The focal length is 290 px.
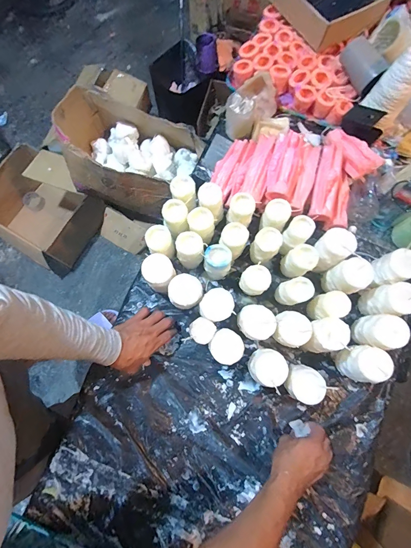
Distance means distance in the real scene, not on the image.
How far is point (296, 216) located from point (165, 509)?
2.038ft

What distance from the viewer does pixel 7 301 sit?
0.360m

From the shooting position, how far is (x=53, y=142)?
115.9cm

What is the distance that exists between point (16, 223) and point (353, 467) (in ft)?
5.087

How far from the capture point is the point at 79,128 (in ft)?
2.861

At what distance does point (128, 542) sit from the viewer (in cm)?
54.6

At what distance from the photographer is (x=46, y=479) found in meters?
0.565

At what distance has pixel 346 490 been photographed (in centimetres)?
55.9

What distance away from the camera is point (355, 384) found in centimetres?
60.3

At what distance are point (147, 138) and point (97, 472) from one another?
2.906 ft

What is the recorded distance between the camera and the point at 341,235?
0.572 m

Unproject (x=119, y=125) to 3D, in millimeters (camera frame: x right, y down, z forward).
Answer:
(-261, -448, 890)

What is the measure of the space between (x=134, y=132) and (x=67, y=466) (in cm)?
87.1

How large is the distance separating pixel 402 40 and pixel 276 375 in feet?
2.542

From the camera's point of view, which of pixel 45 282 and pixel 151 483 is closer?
pixel 151 483

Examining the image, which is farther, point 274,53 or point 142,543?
point 274,53

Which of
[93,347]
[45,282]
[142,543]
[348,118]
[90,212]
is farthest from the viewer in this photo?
[45,282]

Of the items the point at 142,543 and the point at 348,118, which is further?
the point at 348,118

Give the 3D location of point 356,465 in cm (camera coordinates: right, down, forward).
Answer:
(29.1, 36.9, 56.7)

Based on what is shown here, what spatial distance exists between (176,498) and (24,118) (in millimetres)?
1809

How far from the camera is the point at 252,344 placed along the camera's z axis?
63.0cm

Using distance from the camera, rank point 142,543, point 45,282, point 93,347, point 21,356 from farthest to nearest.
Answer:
1. point 45,282
2. point 142,543
3. point 93,347
4. point 21,356

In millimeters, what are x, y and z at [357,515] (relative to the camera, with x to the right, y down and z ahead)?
(282, 449, 547)
